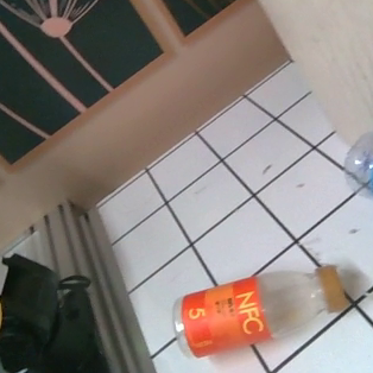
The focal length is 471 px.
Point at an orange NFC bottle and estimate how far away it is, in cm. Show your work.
Location: (250, 314)
Opposite edges: (174, 332), (343, 285)
Size in pixels = √((343 - 174)² + (332 - 285)²) = 175 px
Real size ≈ 15.8 cm
Depth = focal length · real size / size in pixels = 471 · 15.8 / 175 = 42.5 cm
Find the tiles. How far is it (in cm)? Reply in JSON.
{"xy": [229, 224], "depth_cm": 58.0}
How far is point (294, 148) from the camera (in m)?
0.627
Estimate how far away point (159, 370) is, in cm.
47.9
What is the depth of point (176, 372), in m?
0.467
